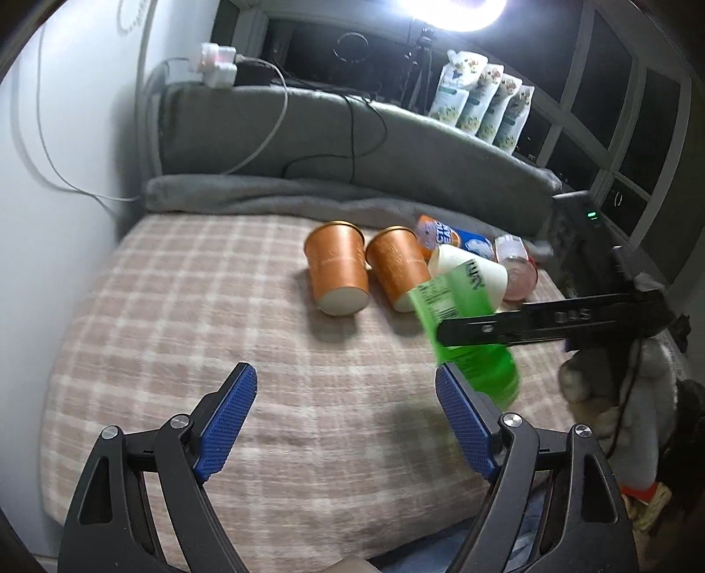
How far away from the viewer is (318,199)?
40.1 cm

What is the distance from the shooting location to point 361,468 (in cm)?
17.4

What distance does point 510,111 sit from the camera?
1.612 ft

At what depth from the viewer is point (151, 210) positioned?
32.9 cm

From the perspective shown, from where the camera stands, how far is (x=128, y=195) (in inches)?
12.94

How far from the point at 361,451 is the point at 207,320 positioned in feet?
0.598

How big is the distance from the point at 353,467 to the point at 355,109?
1.438ft

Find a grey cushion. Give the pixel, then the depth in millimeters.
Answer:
[316,129], 355 millimeters

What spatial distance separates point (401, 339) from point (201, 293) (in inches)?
8.60

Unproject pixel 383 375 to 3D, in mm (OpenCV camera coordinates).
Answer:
(33, 76, 242)

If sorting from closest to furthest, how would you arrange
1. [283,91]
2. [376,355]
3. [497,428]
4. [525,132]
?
[497,428] → [376,355] → [283,91] → [525,132]

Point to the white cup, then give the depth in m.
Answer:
(493, 277), 0.295 m

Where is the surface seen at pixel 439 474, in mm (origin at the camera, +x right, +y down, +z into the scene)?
(76, 149, 178)

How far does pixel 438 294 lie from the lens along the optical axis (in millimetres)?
183

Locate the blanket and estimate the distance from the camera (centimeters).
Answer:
(198, 309), 24.2 centimeters

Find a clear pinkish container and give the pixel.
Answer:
(517, 268)

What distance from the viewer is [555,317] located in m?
0.116

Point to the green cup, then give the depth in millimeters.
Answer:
(486,371), 162 millimeters

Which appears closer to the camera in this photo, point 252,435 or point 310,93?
point 252,435

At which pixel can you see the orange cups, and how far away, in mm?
(336, 268), 258 mm

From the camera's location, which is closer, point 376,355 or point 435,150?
point 376,355

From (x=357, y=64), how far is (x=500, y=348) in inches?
46.03

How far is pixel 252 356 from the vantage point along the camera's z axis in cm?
22.2
